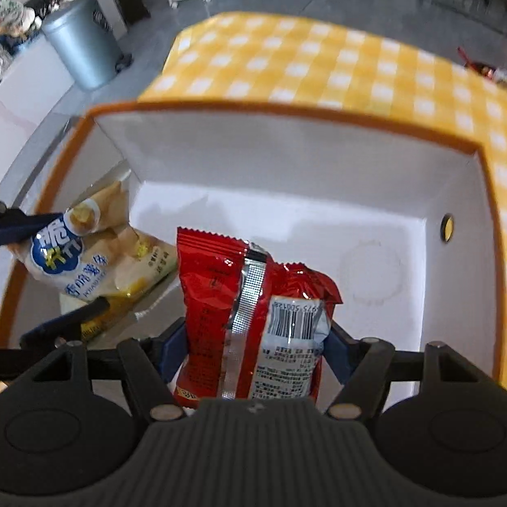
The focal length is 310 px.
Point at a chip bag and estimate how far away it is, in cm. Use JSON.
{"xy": [260, 317], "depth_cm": 11.9}
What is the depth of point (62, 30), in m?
0.72
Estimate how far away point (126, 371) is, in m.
0.07
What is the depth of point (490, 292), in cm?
13.3
